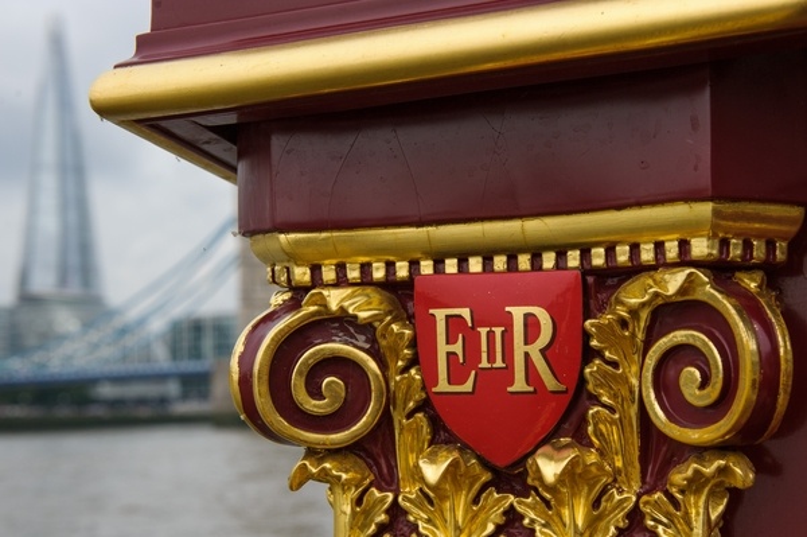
Query: Can I get the width of the red heraldic shield (feet)? Format: JSON
Result: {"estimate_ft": 0.6}
Query: The carved scrollwork at (708,354) width (feet)? Format: JSON
Result: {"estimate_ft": 0.6}
